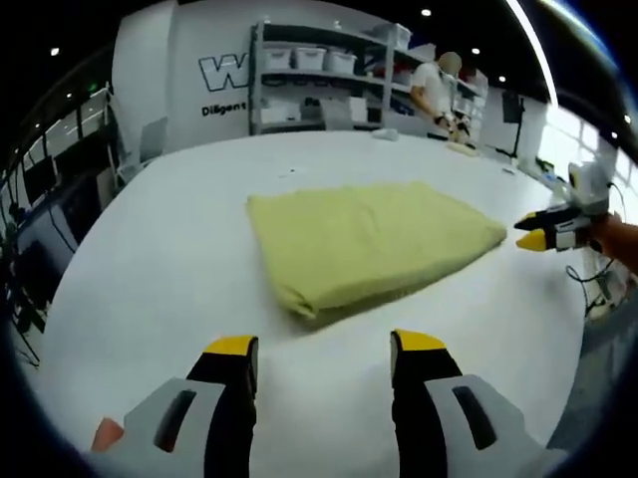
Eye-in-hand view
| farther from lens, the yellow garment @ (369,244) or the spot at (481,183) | The spot at (481,183). |
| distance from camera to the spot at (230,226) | 26.0 centimeters. |
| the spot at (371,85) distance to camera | 243.5 centimeters. |
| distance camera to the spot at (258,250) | 22.4 centimeters. |
